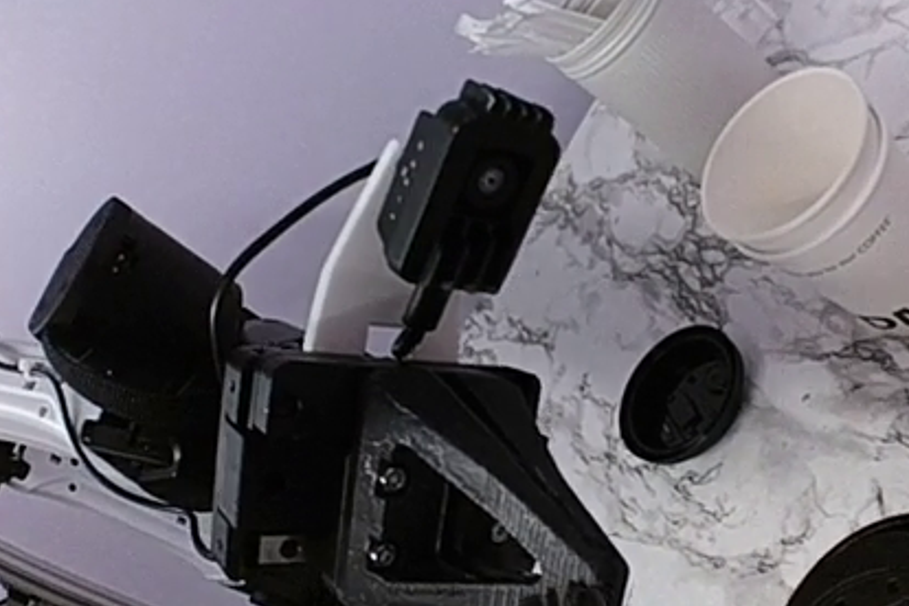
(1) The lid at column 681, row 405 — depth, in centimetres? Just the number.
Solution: 45.4
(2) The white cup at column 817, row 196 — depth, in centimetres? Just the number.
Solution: 28.7
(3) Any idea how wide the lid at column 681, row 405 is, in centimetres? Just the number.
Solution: 8.6
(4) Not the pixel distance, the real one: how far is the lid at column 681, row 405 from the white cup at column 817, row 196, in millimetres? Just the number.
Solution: 207
